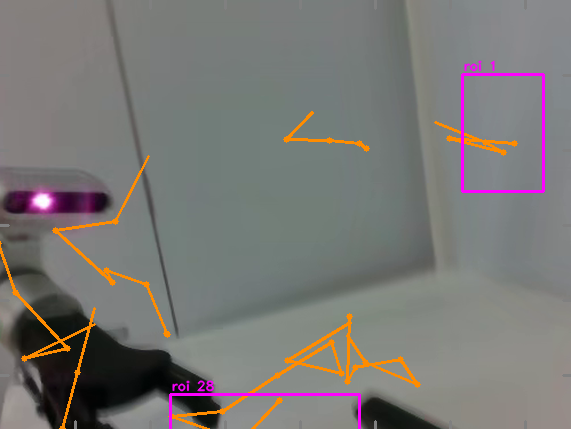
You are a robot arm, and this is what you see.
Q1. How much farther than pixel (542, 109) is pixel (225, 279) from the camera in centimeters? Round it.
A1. 13

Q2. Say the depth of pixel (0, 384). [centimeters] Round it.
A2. 76

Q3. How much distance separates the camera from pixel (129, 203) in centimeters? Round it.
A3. 78

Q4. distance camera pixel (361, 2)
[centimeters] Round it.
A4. 84

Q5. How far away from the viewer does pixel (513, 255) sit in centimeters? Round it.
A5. 80

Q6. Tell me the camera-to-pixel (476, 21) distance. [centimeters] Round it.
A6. 76

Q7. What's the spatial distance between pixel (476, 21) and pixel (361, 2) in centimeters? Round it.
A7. 15

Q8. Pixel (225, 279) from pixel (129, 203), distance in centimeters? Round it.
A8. 15

